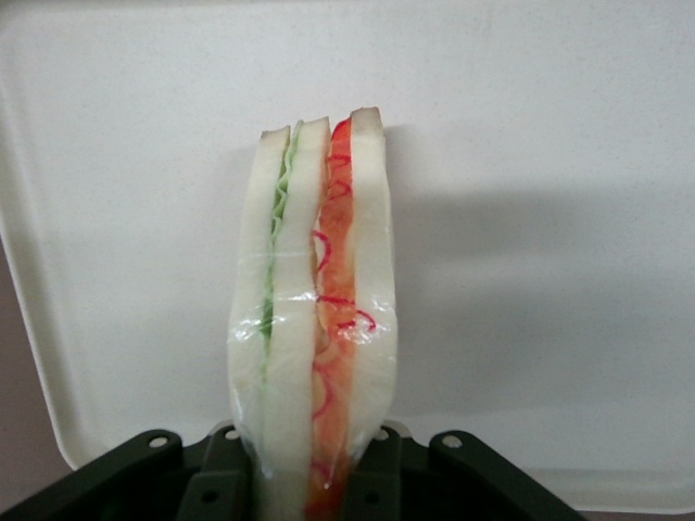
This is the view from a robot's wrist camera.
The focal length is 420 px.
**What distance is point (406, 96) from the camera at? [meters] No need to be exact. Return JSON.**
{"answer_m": 0.19}

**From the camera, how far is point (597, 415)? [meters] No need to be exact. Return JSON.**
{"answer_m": 0.23}

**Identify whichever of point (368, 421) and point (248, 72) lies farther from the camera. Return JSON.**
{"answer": "point (248, 72)"}

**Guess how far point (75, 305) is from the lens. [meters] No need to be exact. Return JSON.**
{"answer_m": 0.23}

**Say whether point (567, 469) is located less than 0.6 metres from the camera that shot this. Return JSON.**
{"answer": true}

